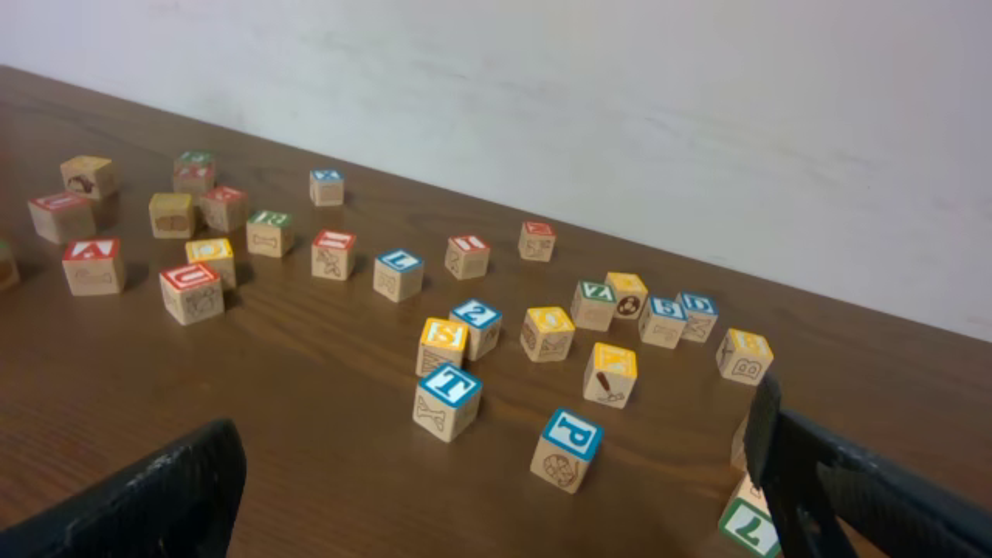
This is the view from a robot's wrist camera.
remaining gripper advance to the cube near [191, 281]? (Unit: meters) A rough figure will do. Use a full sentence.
Moving straight along its axis, the tool tip reaches the level of the cube near [191, 281] after 0.24 m.
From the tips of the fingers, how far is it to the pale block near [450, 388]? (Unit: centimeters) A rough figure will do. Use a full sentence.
The distance separating the pale block near [450, 388] from the fingertips is 21 cm.
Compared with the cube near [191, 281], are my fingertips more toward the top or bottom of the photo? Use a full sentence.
The fingertips are nearer the bottom of the photo than the cube near [191, 281].
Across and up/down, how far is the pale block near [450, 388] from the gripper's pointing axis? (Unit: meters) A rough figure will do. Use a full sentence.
To center the pale block near [450, 388] on the tool axis, the gripper moves 0.03 m left and 0.12 m down.
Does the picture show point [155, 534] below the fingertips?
Yes.
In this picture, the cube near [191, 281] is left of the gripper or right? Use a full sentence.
Aligning the TCP with the cube near [191, 281] requires a shift to the left.
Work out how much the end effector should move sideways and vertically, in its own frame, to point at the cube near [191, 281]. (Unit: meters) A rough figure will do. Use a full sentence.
In the end effector's frame, pointing the fingers straight at the cube near [191, 281] calls for a shift of 0.21 m left and 0.08 m down.
